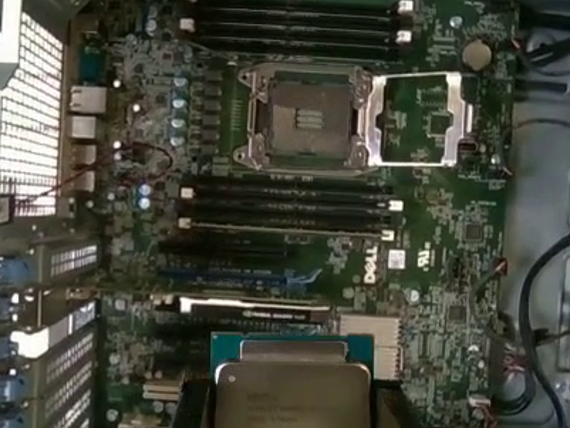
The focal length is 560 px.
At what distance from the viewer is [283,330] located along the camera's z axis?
40.2 cm

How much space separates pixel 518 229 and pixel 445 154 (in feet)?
0.322

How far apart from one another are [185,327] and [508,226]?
9.77 inches

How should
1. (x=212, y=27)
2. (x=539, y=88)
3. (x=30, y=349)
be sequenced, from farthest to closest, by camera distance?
(x=539, y=88) → (x=212, y=27) → (x=30, y=349)

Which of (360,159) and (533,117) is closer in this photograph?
(360,159)

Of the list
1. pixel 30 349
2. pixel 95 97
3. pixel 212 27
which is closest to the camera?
pixel 30 349

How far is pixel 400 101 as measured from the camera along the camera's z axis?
1.326 feet

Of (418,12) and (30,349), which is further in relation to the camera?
(418,12)

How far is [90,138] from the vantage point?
369 millimetres

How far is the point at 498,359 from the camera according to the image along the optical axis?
0.407 m

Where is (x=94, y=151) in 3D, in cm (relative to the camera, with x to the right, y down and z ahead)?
(-13.0, -4.3, 37.7)

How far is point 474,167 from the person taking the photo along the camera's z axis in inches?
16.07

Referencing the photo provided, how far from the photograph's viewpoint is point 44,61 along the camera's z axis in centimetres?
32.6

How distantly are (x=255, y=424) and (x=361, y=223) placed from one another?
0.260 metres

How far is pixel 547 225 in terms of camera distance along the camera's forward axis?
0.427m

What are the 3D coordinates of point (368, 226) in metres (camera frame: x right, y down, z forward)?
(0.059, 0.009, 0.402)

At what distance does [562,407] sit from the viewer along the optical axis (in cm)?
38.5

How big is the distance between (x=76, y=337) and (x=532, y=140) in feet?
1.151

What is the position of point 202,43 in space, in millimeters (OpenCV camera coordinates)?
(-58, -120, 394)

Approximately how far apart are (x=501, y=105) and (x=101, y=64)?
0.284 meters

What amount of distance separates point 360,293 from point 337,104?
13.5cm

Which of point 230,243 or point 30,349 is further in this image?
point 230,243

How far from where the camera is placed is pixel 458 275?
0.404 metres
